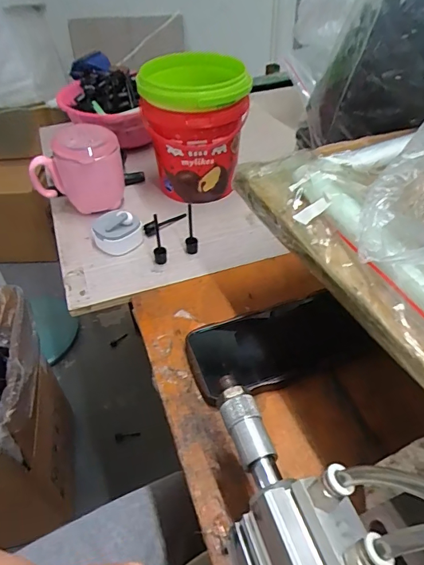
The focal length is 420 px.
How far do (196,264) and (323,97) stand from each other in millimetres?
230

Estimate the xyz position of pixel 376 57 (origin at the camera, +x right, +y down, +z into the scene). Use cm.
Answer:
(14.8, -20.2, 38.1)

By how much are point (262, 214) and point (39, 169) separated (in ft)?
1.329

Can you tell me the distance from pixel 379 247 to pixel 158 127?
0.368 metres

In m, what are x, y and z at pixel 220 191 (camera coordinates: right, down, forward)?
(0.011, -0.122, 0.570)

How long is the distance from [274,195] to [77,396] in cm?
101.8

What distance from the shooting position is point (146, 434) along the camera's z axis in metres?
1.106

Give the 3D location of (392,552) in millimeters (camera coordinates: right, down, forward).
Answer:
(76, 114, 179)

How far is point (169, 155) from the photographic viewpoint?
0.527 metres

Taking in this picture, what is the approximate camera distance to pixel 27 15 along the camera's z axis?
4.323 feet

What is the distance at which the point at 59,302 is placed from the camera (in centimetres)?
138.1

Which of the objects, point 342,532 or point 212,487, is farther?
point 212,487

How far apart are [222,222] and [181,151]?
0.101 metres

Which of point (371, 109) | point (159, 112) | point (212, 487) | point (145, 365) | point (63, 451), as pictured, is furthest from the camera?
point (145, 365)

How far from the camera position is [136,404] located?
1144 millimetres

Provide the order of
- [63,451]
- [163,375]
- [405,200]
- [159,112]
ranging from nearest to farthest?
[405,200], [163,375], [159,112], [63,451]

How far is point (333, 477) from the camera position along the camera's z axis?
0.657 ft

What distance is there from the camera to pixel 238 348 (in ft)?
1.223

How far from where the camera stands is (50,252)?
1.545 metres

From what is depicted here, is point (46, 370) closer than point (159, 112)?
No

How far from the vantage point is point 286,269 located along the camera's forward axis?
0.466m

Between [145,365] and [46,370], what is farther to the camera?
[145,365]

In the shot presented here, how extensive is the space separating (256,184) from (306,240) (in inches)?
3.07
